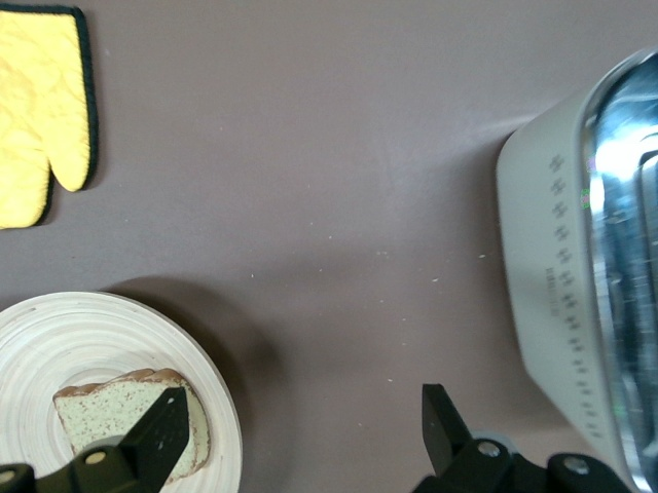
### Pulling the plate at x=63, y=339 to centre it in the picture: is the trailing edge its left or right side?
left

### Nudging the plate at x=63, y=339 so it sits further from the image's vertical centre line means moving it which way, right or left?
left

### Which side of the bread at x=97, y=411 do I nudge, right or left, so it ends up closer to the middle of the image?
left

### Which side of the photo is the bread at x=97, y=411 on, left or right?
left

